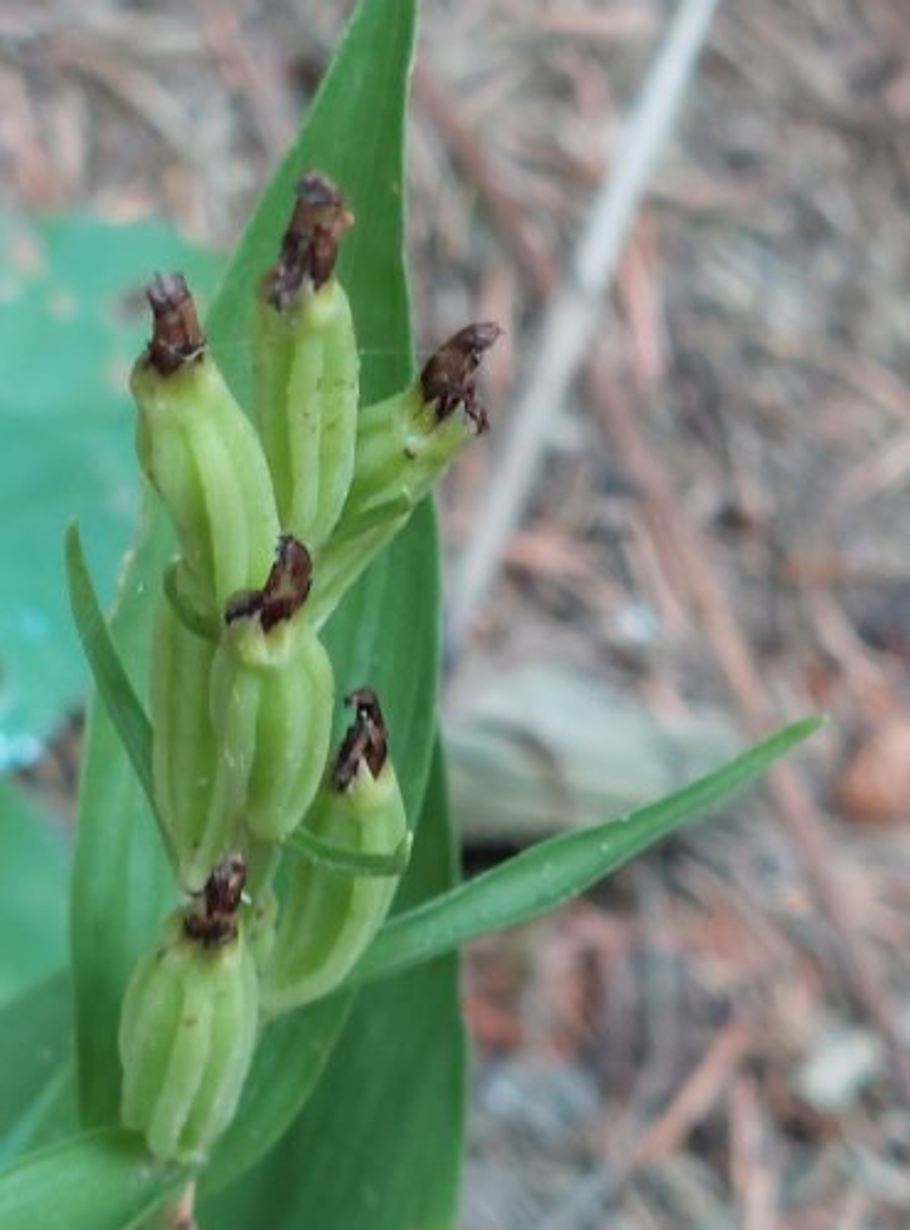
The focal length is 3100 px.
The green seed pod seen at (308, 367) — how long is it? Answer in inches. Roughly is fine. 1 in, roughly.
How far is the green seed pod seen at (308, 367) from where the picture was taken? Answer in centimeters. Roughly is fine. 19 cm, roughly.
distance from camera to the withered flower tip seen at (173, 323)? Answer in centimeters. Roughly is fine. Roughly 19 cm.
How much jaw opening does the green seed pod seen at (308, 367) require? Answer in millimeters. 6 mm or so.
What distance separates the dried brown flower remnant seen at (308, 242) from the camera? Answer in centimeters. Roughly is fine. 19 cm.
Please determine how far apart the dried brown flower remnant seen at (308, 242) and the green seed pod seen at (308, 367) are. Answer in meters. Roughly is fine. Roughly 0.01 m in a straight line.
